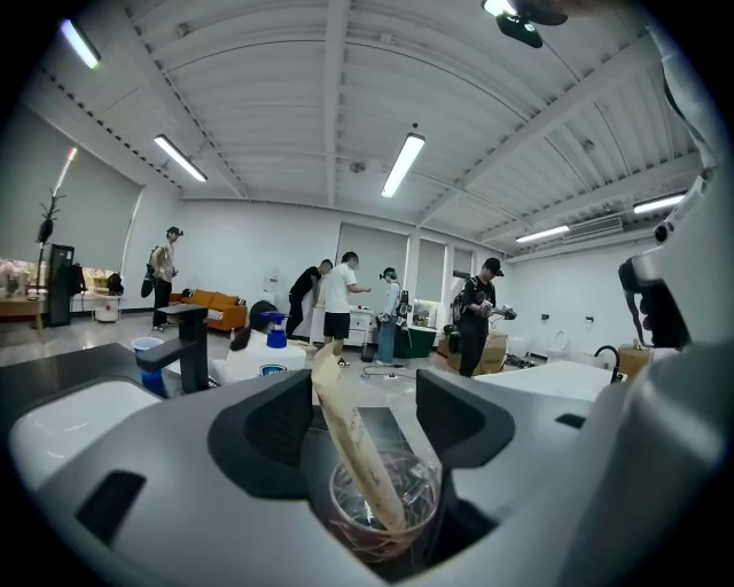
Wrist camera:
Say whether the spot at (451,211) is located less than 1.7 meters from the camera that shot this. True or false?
false
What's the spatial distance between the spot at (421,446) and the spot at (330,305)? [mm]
That's roughly 1792 millimeters.
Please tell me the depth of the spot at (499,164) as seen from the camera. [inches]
57.7 inches or so.
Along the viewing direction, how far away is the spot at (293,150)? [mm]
Estimated at 1899 millimeters.
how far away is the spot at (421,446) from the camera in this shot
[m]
Depth: 0.906 meters.
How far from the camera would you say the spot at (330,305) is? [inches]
The camera is 88.0 inches from the spot at (330,305).
